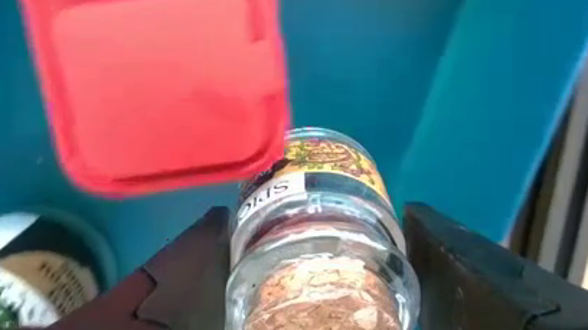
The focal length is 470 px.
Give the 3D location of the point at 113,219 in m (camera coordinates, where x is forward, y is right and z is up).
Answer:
(0.185, -0.072, -0.022)

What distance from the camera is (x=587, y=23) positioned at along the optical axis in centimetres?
12.0

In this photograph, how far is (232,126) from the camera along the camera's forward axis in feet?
0.301

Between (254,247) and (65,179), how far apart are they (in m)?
0.123

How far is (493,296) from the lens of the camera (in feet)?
0.226

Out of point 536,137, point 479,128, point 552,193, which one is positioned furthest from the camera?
point 552,193

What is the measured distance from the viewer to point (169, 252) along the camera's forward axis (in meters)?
0.079

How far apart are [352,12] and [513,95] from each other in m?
0.062

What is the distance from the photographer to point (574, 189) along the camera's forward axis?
0.190 m

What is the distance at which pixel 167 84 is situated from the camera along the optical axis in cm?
8.9

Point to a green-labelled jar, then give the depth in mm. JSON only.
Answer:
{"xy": [25, 277], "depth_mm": 143}

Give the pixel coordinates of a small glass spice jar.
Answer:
[319, 273]

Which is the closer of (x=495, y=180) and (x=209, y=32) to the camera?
(x=209, y=32)

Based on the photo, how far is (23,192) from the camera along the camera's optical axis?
18.0cm

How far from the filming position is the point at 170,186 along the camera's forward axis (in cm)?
9.4

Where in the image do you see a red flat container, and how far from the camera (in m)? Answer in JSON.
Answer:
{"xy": [162, 39], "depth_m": 0.087}

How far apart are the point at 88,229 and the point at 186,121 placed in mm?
113

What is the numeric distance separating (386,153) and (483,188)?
0.143 ft

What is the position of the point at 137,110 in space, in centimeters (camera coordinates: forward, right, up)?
(9.0, -3.0, 1.1)

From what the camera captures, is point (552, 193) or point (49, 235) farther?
point (552, 193)
